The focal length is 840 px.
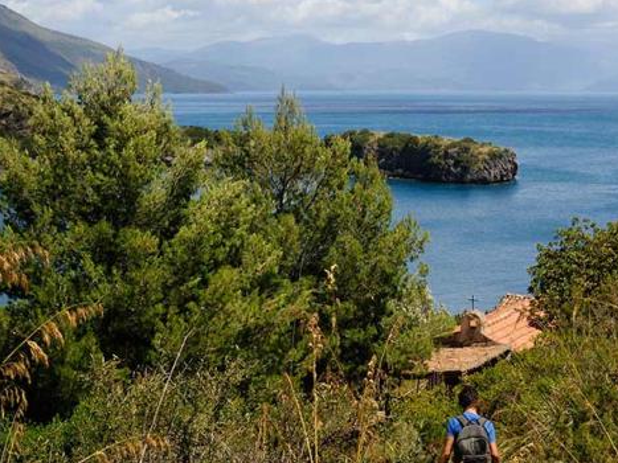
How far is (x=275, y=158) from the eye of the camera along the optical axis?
82.7ft

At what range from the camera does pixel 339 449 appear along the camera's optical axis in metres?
5.89

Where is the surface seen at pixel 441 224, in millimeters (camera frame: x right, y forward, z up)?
(12153, 77849, 677)

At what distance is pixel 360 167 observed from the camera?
2467cm

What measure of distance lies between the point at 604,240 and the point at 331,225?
10.8 meters

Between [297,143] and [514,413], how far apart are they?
1342cm

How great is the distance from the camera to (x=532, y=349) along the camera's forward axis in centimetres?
1924

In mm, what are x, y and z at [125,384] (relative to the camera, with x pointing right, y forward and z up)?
(-2424, 11125, -2013)

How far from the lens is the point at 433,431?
14552mm

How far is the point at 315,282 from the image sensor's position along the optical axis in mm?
23193

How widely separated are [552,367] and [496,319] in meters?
19.9

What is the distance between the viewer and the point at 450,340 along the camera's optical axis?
93.9 feet

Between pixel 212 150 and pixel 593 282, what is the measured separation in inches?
527

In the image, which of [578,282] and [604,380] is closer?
[604,380]

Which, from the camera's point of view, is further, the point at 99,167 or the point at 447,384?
the point at 447,384

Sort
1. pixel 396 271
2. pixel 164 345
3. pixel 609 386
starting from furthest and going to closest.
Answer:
pixel 396 271 > pixel 164 345 > pixel 609 386

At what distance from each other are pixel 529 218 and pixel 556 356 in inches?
2589

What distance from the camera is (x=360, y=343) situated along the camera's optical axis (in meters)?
22.2

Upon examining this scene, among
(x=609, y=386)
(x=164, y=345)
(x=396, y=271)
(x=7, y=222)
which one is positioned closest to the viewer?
(x=609, y=386)

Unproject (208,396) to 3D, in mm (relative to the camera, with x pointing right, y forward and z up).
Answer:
(-789, 6630, -1290)

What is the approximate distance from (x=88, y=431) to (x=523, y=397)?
22.8ft

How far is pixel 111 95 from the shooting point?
19337mm
